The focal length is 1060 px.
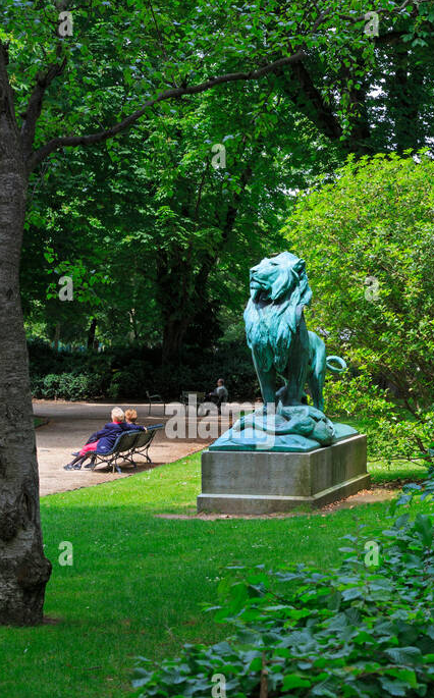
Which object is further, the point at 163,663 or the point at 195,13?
the point at 195,13

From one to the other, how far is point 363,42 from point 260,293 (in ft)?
13.5

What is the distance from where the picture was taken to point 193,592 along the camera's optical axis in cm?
893

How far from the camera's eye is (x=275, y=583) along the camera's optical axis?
410 centimetres

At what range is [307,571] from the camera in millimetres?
4087

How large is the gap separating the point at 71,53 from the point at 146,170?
51.4ft

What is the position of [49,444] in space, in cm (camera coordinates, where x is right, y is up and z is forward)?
(-411, -235, 2591)

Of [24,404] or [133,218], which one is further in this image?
[133,218]

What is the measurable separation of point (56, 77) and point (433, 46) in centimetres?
1558

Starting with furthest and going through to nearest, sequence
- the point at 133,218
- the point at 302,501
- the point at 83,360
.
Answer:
1. the point at 83,360
2. the point at 133,218
3. the point at 302,501

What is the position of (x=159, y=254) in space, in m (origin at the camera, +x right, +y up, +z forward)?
(-2.00, 3.24, 37.40)

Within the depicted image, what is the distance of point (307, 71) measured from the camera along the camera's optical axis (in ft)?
82.3

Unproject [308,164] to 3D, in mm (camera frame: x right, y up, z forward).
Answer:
(2406, 4811, 28681)

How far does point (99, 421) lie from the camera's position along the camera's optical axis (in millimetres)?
34279

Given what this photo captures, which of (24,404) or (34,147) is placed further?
(34,147)

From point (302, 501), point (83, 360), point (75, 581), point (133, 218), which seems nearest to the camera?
point (75, 581)

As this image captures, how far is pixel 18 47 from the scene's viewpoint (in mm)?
10256

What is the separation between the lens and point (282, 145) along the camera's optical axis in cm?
2752

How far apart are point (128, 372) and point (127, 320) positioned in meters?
12.3

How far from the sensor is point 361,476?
1644 cm

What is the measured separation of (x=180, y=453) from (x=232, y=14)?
49.7 feet

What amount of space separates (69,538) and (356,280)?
5.63 meters

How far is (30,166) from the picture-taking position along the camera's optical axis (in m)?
8.89
